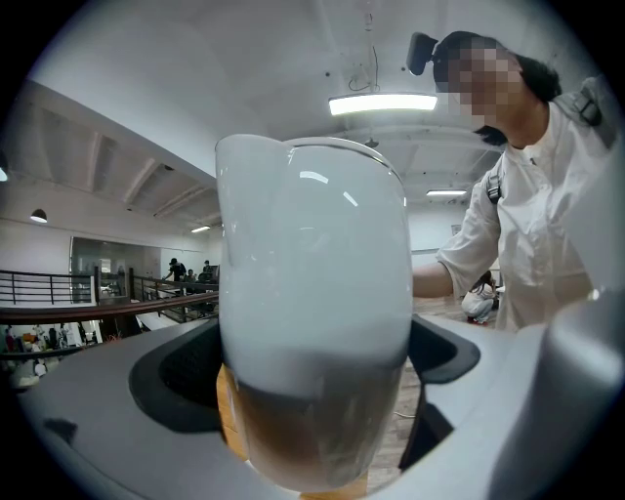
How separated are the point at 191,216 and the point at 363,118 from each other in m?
6.546

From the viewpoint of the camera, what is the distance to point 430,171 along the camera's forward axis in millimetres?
3114

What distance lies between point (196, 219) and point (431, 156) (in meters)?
7.938

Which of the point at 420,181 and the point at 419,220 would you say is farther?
the point at 419,220

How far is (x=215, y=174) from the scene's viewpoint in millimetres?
1319

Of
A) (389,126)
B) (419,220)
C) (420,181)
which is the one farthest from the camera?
(419,220)

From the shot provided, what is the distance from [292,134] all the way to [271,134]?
0.394m

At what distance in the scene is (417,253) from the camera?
4640 mm

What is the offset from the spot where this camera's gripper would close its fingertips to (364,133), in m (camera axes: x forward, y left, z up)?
(2.125, -0.907, 2.196)

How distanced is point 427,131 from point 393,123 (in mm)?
723

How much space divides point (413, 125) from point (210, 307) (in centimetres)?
537.1

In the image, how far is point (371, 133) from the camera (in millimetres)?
2214

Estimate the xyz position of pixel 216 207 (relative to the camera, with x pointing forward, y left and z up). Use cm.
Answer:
(462.7, 354.4, 150.2)

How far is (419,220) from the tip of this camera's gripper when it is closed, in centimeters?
596.5

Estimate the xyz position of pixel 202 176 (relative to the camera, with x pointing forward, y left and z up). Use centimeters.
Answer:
(123.6, 117.9, 76.8)

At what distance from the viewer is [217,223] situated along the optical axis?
5231mm

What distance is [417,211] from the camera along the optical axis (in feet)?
15.225

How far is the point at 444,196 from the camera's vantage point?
158.55 inches

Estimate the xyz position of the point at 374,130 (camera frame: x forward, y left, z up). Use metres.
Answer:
(2.158, -1.085, 2.176)

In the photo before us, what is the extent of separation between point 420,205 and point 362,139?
371.9 cm

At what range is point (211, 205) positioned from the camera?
4439mm

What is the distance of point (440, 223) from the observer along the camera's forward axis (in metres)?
4.418

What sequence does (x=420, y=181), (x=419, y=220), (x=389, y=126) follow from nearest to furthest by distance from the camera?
(x=389, y=126), (x=420, y=181), (x=419, y=220)
